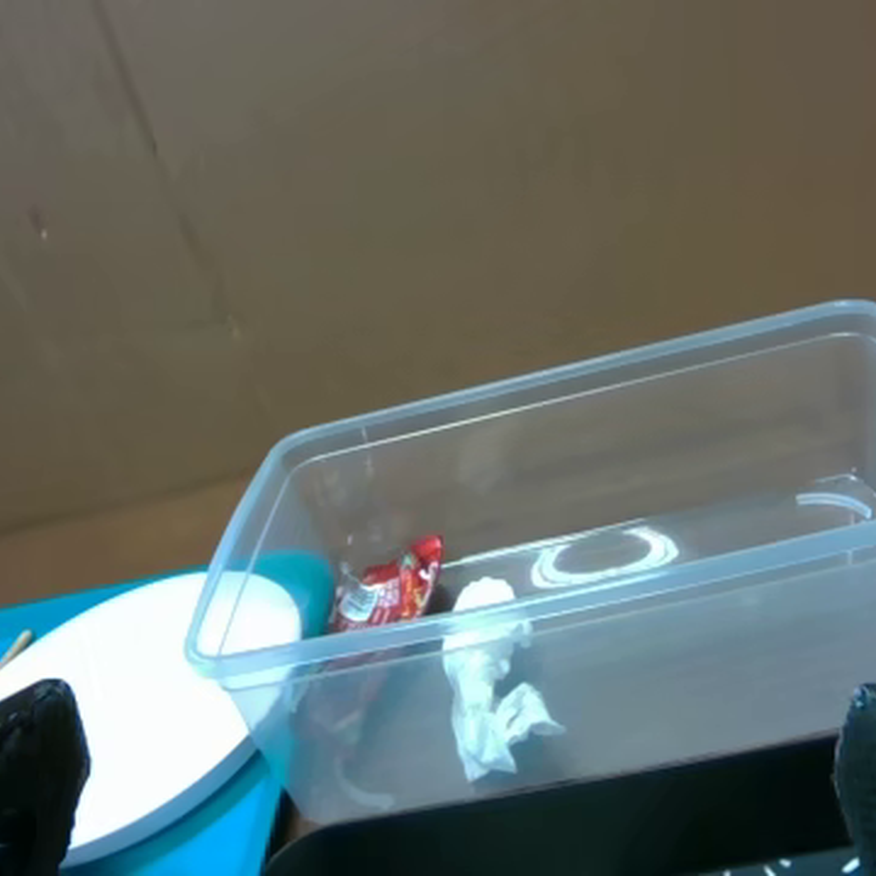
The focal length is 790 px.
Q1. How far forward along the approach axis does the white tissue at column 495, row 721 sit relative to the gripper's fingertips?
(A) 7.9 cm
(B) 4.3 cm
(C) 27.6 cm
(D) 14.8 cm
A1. D

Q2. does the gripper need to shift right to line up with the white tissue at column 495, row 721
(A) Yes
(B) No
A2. A

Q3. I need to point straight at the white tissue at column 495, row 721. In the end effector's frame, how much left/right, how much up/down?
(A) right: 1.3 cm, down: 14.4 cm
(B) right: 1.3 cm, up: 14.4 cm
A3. A

